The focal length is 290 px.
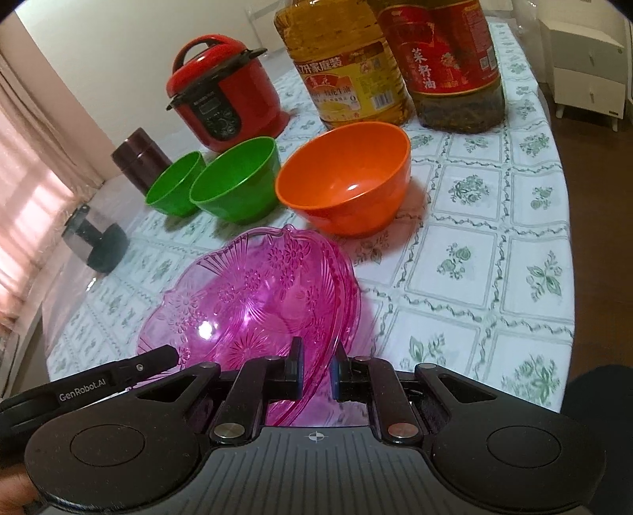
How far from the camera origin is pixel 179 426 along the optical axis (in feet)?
0.18

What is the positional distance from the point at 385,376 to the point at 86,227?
710 millimetres

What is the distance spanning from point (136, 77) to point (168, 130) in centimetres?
36.5

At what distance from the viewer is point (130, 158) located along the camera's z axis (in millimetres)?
576

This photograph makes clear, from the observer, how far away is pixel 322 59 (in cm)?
35.9

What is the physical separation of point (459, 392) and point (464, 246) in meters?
0.22

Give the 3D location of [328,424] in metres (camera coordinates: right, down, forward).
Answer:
(0.010, 0.117, 0.212)

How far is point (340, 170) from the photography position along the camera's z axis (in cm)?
35.4

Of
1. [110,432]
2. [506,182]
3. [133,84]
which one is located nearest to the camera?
[110,432]

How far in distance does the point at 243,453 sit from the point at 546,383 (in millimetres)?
215

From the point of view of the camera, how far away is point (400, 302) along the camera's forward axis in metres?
0.25

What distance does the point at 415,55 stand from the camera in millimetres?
296

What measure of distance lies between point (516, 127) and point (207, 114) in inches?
21.75

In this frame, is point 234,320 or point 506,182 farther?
point 506,182

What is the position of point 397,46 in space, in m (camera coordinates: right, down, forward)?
(0.111, -0.312, 0.305)

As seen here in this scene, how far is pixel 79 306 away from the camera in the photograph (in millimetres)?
570

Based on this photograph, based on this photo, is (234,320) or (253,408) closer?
(253,408)

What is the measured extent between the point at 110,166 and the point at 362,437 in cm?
186.5

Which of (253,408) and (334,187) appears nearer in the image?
(253,408)

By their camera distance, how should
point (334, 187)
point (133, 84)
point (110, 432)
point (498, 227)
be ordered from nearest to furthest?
point (110, 432) → point (498, 227) → point (334, 187) → point (133, 84)

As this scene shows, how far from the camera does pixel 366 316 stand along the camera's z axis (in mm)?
259

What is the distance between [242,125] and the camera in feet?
1.77

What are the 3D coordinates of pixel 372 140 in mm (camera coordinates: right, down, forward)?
(67, -159, 322)
